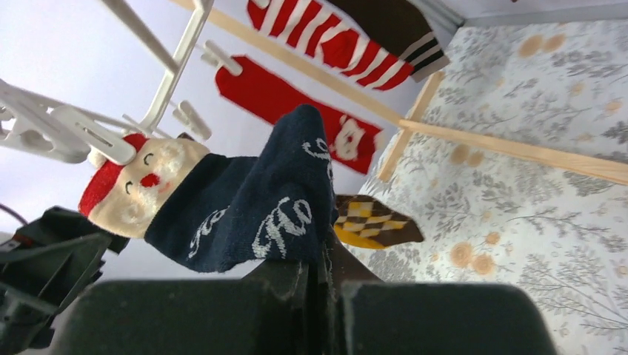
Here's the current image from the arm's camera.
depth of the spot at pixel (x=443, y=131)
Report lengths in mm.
roughly 618 mm
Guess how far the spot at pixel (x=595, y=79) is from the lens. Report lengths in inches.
roughly 15.8 in
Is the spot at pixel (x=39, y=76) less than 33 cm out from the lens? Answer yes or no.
no
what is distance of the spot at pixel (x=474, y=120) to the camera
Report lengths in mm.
roughly 563 mm
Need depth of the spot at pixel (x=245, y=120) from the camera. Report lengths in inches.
roughly 30.1 in
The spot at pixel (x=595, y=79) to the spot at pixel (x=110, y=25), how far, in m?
roughly 0.828 m
